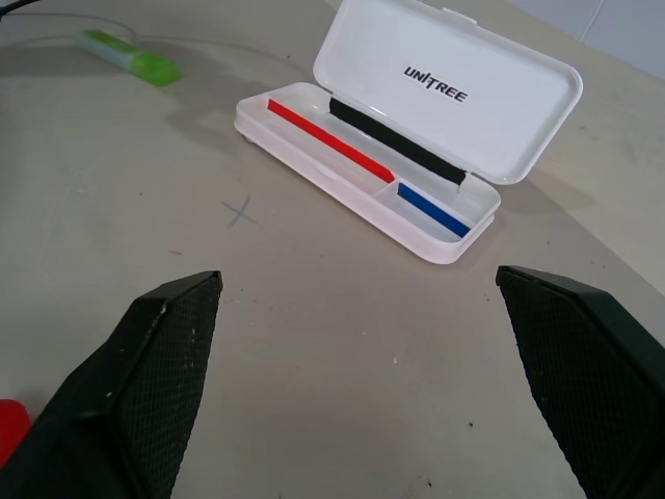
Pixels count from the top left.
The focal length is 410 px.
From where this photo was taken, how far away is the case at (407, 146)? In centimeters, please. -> 30 cm
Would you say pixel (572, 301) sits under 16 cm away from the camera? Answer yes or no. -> yes
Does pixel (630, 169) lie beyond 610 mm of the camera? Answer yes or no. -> no
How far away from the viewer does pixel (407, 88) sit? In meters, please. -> 0.30 m
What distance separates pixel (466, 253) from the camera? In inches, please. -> 9 in
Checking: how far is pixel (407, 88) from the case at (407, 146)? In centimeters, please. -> 4 cm
